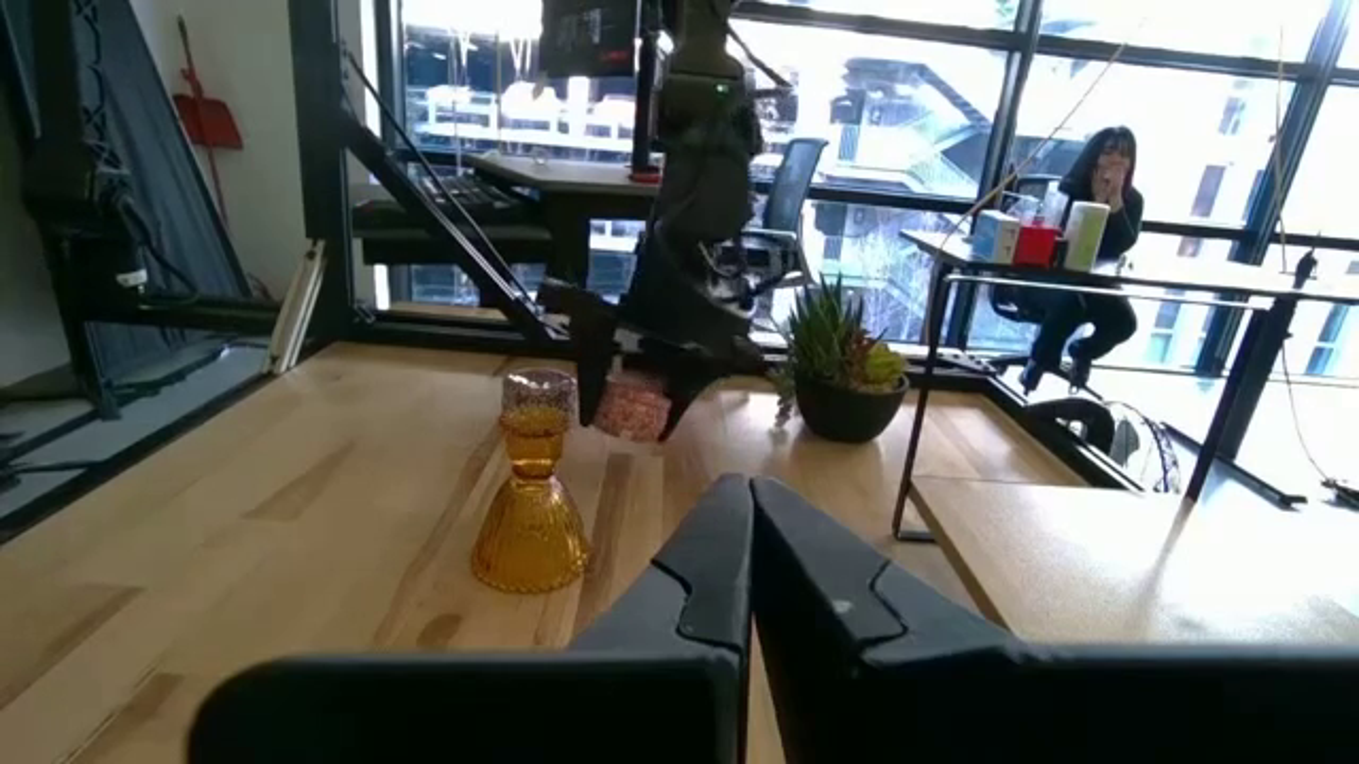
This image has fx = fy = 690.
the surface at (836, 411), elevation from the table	34 mm.
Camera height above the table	244 mm.
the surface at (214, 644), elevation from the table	0 mm.
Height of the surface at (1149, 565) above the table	47 mm.
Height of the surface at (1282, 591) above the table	48 mm.
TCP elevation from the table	192 mm.
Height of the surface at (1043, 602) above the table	45 mm.
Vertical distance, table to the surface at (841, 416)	30 mm.
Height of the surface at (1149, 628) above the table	45 mm.
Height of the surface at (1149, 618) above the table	46 mm.
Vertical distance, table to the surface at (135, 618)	0 mm.
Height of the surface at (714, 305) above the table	139 mm.
